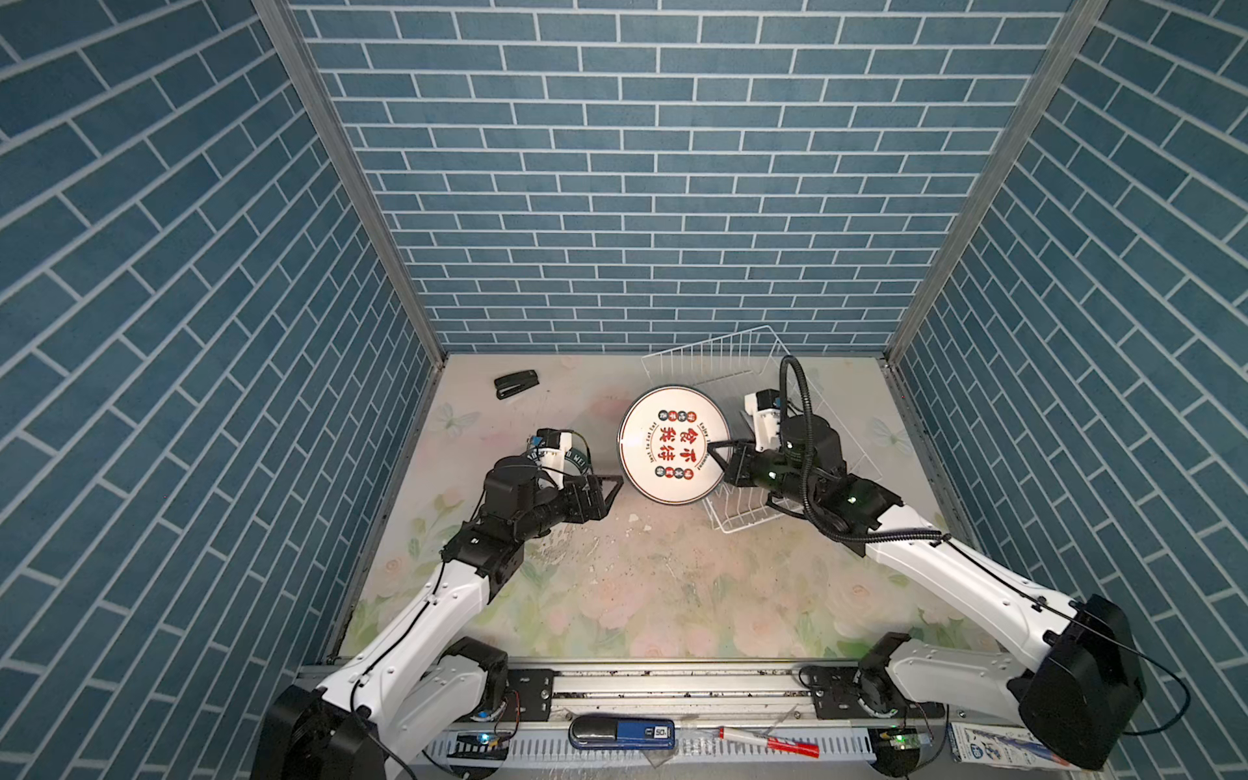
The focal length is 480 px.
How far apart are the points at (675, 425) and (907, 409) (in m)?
0.716
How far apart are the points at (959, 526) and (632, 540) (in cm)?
66.9
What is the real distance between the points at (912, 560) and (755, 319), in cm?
77.1
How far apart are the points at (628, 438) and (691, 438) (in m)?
0.109
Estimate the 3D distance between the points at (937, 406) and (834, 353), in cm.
28.3
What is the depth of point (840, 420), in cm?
96.7
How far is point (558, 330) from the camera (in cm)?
121.7
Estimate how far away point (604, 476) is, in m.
0.730
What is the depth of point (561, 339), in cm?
124.2
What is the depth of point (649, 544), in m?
0.920
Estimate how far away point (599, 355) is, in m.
1.269
